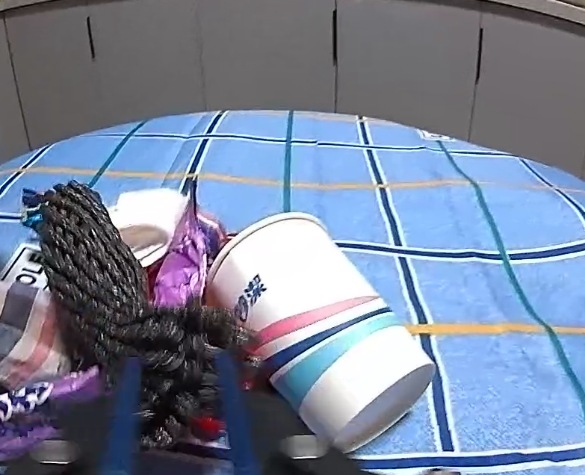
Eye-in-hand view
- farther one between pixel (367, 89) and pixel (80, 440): pixel (367, 89)
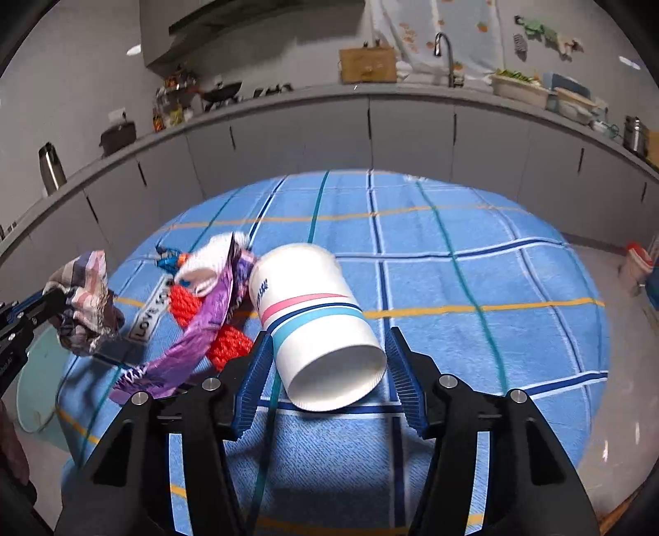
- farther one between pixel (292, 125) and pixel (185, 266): pixel (292, 125)
